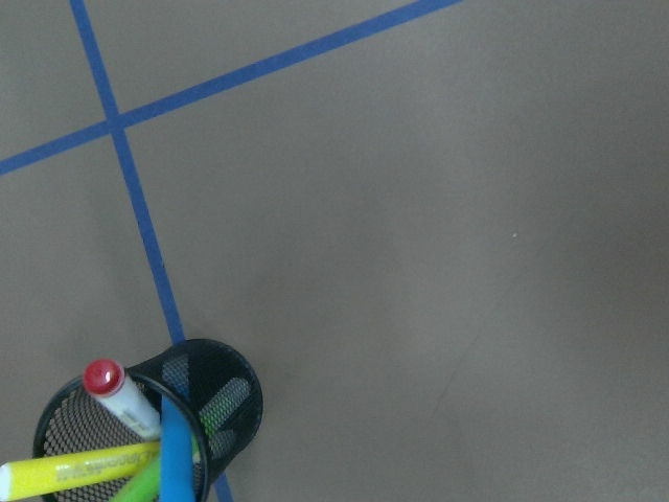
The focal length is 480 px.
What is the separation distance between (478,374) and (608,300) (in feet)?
0.288

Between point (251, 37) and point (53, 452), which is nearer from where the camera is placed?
point (53, 452)

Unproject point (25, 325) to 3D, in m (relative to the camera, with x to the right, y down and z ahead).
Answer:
(-0.219, 0.054, 0.340)

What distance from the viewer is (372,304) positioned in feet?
0.996

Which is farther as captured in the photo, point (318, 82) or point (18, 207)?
point (18, 207)

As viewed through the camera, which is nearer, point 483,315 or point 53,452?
point 53,452

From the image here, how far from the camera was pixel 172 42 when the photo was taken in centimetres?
32.3

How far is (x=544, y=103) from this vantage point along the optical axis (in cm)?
28.8

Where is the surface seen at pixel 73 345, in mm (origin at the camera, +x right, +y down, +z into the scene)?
(-181, 67, 335)

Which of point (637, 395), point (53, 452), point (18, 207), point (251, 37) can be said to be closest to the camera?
point (53, 452)

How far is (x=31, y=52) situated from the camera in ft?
1.110

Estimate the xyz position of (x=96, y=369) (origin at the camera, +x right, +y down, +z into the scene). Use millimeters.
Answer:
(-97, 49, 197)

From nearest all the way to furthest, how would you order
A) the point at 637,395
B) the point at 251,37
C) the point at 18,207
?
the point at 637,395 → the point at 251,37 → the point at 18,207

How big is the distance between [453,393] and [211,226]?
18.7 centimetres

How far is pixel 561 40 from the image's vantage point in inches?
11.25

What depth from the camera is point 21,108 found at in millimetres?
340

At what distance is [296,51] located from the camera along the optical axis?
31.0 cm

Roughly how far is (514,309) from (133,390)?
214 millimetres

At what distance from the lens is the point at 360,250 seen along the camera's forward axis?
0.304m

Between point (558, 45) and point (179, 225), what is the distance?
26.2 centimetres

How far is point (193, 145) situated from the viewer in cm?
32.1

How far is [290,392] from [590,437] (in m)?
0.183
